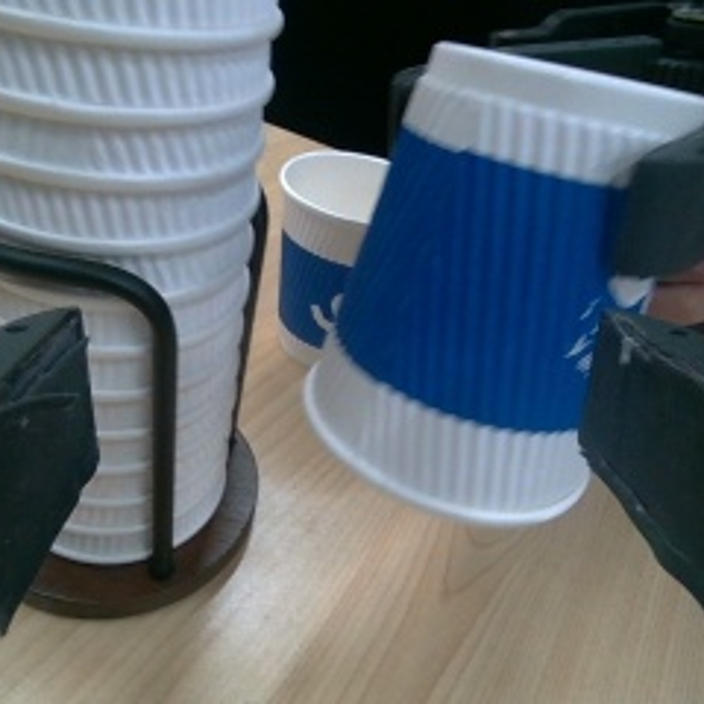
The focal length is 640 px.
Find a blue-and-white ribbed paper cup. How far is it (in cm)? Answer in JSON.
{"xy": [447, 376], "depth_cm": 13.2}
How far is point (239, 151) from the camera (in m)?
0.15
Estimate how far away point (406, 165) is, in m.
0.13
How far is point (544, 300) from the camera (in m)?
0.12
